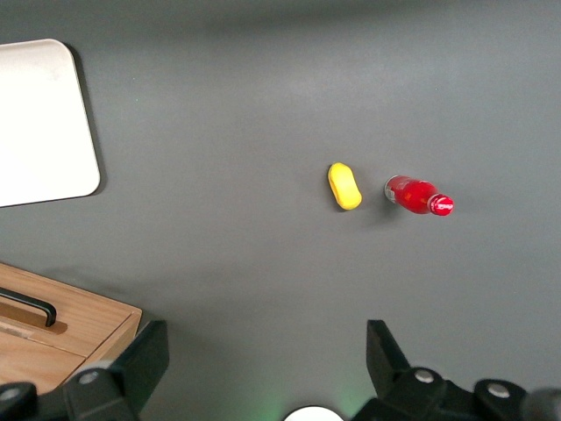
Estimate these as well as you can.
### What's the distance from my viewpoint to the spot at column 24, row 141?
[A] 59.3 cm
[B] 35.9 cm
A

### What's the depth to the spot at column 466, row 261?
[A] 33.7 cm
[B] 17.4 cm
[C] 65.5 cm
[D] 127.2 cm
C

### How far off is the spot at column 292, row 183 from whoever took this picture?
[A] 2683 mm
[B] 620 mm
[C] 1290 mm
B

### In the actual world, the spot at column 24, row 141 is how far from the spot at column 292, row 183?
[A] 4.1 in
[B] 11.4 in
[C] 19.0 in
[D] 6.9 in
C

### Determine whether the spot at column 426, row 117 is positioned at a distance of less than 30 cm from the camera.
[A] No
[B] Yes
A

